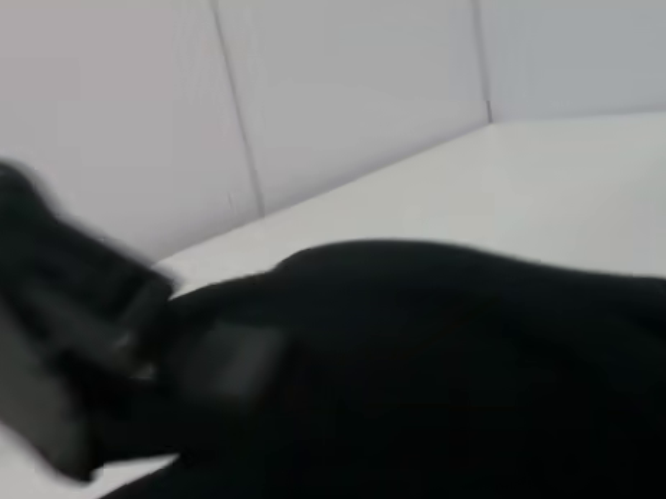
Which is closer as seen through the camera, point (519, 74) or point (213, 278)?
point (213, 278)

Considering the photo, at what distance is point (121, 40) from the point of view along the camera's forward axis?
32.81 inches

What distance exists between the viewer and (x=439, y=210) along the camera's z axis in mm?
811

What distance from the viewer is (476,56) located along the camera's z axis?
113.5 cm

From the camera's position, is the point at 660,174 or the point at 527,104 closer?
the point at 660,174

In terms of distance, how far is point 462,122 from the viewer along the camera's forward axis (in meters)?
1.133

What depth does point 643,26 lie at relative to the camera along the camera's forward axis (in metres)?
0.989

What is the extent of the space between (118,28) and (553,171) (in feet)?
1.439

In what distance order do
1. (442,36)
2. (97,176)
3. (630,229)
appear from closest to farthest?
(630,229)
(97,176)
(442,36)

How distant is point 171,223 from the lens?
2.905 feet

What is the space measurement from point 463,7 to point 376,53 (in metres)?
0.161

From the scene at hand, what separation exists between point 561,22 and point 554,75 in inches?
2.59

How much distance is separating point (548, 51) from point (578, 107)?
0.080 m

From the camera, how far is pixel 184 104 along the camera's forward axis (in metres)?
0.881

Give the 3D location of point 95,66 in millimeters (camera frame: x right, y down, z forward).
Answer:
(-218, -169, 821)

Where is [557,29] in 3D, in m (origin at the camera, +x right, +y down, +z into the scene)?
(0.275, -0.269, 1.067)

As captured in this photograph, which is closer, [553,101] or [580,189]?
[580,189]

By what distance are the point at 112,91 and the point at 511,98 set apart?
54.4 centimetres

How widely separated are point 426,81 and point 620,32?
0.234 m

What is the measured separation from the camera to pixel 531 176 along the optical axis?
858 millimetres

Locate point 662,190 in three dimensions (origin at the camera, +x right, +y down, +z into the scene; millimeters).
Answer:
(274, -49, 719)

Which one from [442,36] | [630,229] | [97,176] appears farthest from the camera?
[442,36]

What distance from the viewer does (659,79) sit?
39.28 inches
